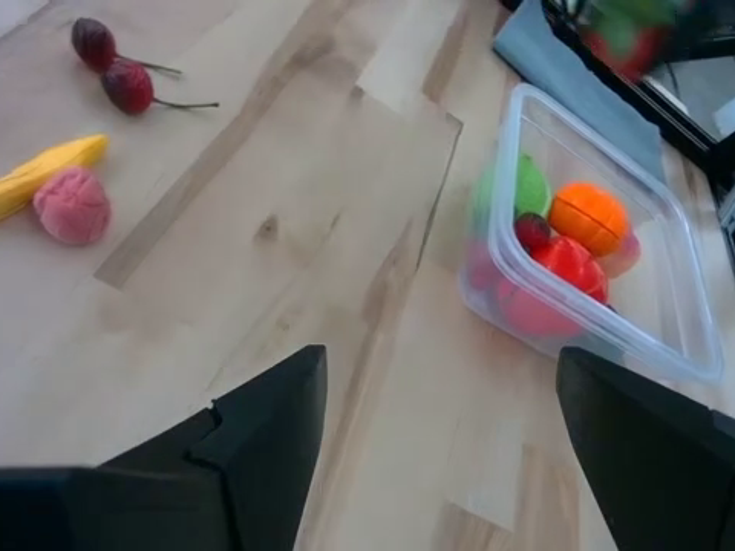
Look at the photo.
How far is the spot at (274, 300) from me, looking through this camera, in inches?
9.3in
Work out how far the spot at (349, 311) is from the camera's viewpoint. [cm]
25.3cm
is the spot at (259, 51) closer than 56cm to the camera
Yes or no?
yes
